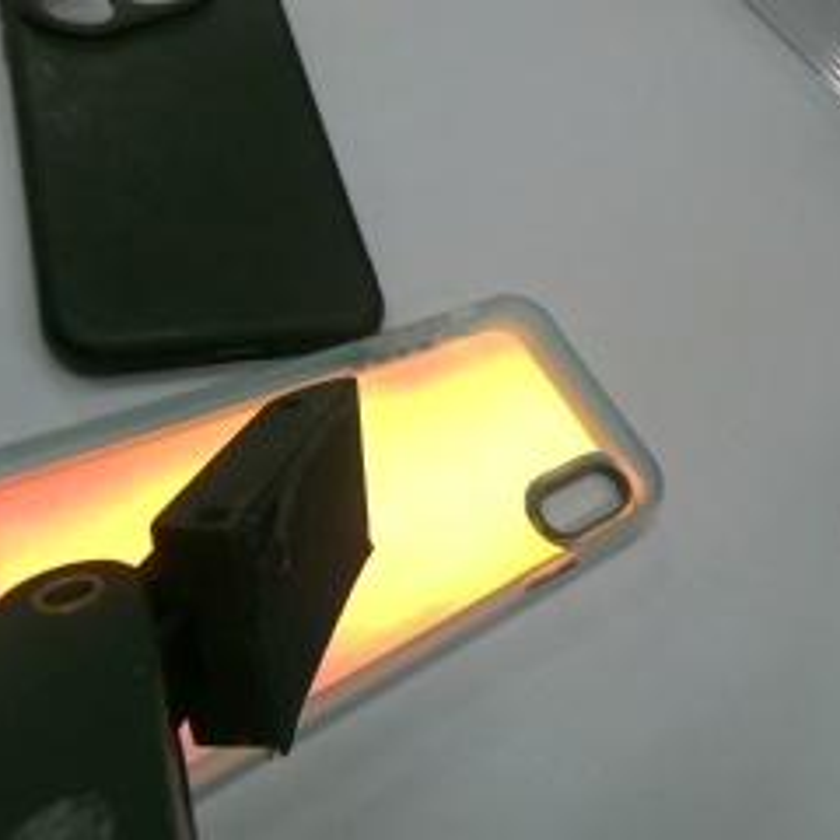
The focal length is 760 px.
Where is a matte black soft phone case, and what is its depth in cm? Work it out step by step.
Pixel: (201, 257)
Endpoints: (28, 193), (330, 152)
Size in the image = √((330 - 28)² + (193 - 152)²) = 305 px
True size ≈ 7.5 cm
Depth = focal length · true size / size in the image = 760 · 7.5 / 305 = 18.7 cm
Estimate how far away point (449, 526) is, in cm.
18.2
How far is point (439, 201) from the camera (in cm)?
23.6
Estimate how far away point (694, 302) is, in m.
0.256
